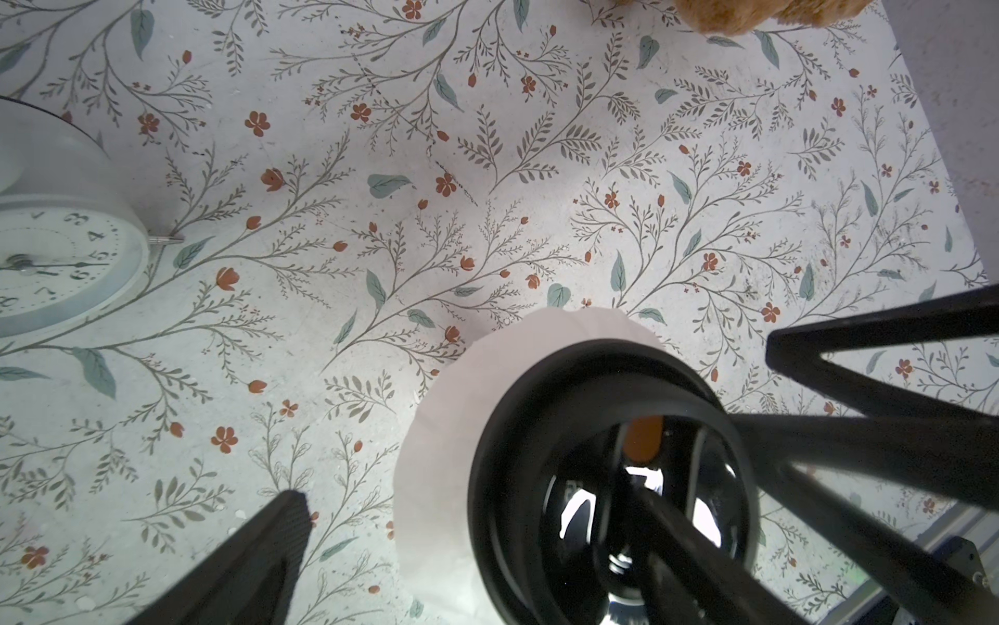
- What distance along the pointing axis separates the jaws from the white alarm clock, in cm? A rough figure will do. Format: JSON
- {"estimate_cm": 11}
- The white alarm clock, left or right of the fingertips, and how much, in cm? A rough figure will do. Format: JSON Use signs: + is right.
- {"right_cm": -21}
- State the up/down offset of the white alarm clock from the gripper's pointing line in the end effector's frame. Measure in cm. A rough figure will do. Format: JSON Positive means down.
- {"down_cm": -4}
